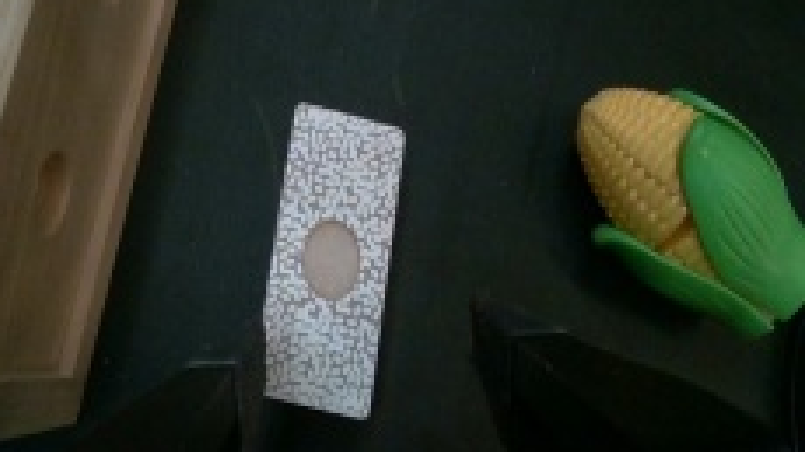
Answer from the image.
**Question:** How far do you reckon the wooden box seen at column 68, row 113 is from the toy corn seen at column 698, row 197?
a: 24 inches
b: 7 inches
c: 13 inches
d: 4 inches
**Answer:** b

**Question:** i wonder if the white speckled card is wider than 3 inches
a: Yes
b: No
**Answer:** b

